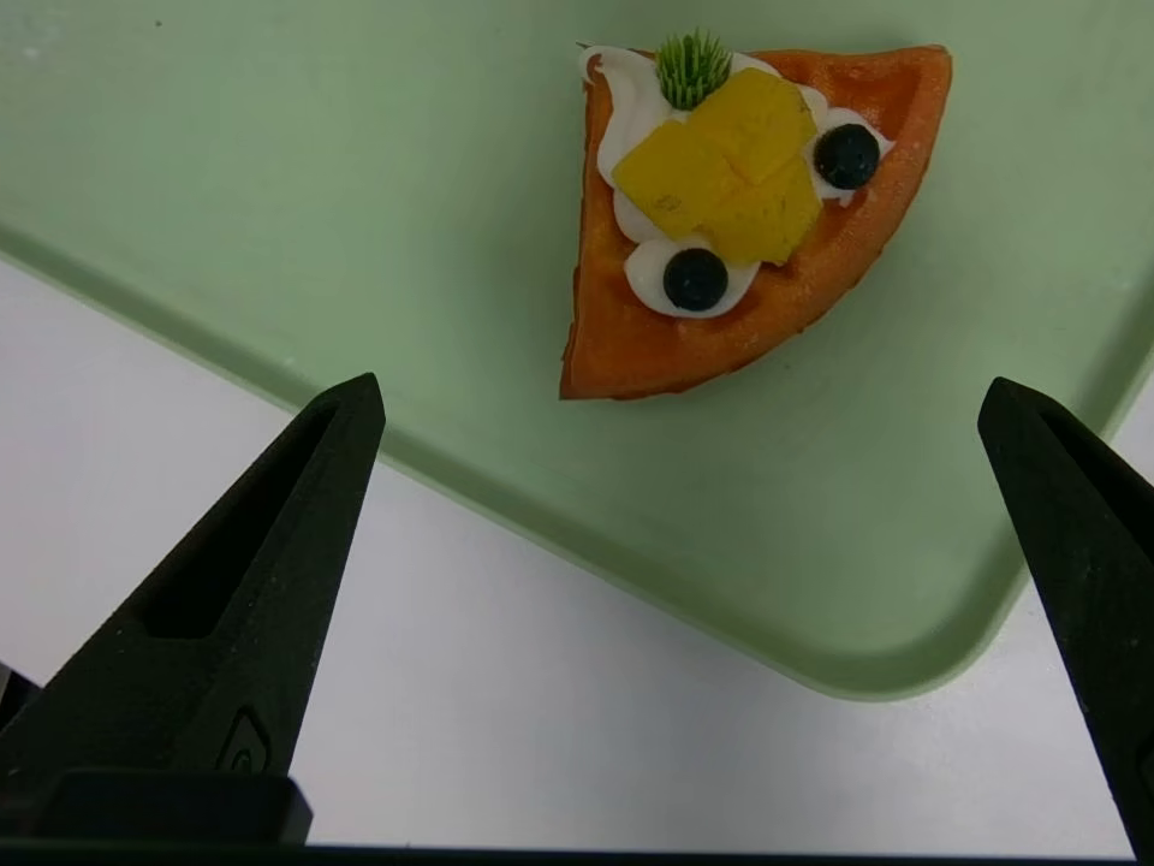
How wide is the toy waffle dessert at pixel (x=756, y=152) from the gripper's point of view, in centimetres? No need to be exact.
Approx. 7 centimetres.
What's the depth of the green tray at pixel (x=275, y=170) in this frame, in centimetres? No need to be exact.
Approx. 23 centimetres.
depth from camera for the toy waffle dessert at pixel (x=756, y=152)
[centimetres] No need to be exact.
Approx. 15 centimetres.
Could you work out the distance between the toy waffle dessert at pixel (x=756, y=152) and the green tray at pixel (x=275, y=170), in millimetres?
Approx. 154 millimetres.
